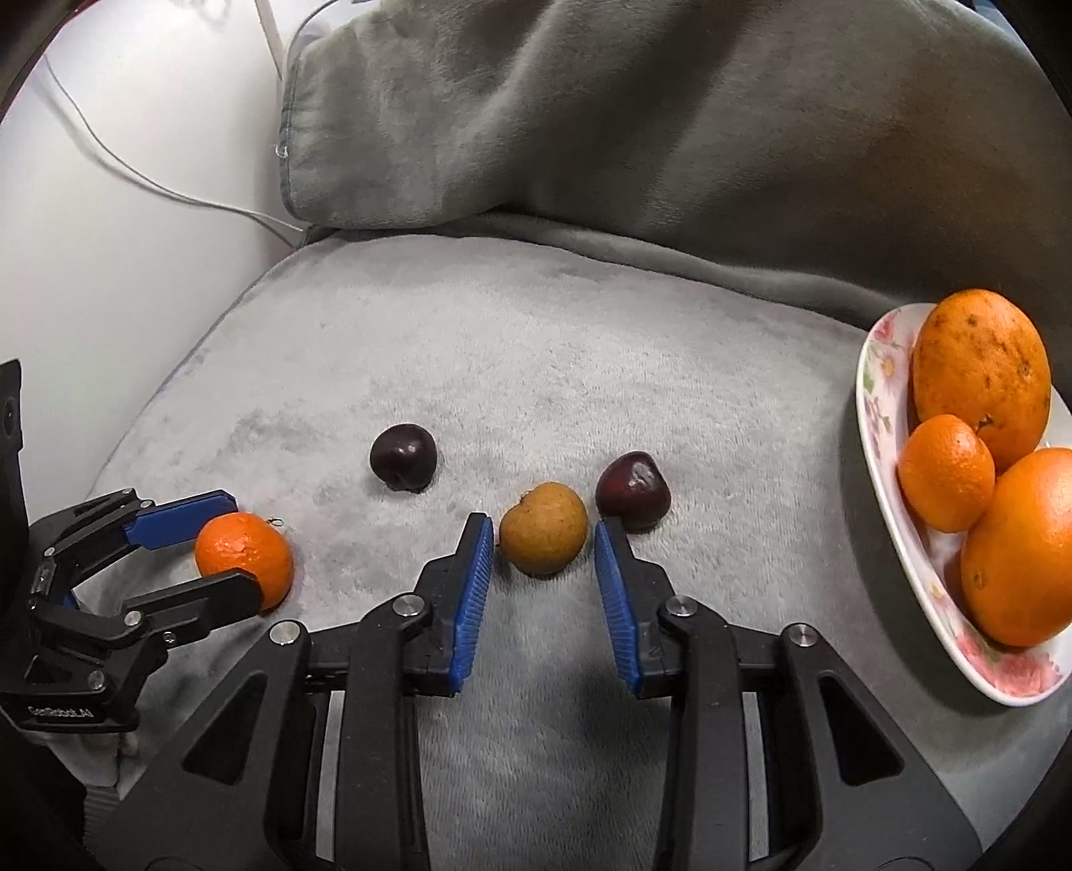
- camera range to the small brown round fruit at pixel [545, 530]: 11.0cm
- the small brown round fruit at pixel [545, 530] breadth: 2.7cm
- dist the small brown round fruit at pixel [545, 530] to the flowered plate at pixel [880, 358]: 13.8cm
